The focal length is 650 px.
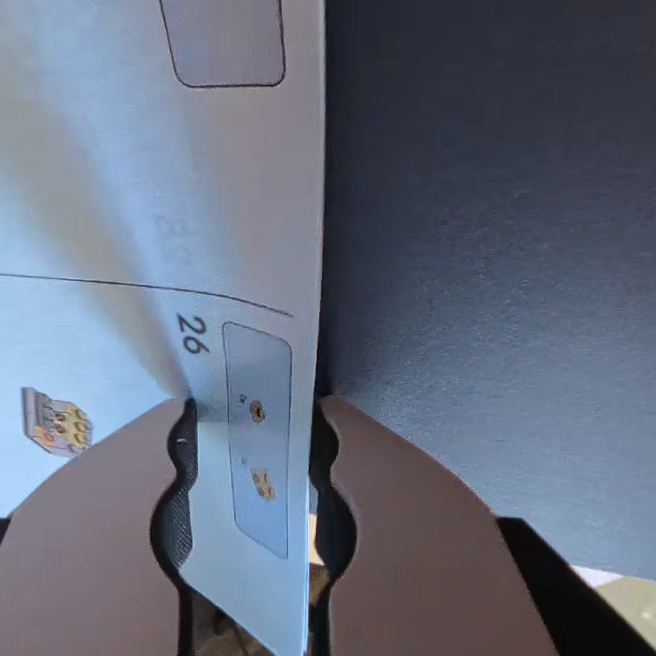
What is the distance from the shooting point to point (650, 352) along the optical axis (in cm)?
10.9

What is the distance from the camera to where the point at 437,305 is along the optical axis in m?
0.11

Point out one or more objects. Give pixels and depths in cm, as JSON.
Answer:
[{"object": "black board", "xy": [655, 94], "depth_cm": 9.0}]

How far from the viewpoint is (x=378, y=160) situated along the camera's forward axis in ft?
0.33

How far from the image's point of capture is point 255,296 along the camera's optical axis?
117 millimetres

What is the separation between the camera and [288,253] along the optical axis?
0.11 meters

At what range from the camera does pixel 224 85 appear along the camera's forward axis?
9.9 centimetres

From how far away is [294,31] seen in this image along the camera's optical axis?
93 millimetres

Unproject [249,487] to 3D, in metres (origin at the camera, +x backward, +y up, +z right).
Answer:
(-0.142, -0.037, -0.018)

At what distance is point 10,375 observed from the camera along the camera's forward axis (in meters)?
0.15

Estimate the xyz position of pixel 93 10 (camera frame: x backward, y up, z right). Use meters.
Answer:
(-0.099, 0.044, -0.034)
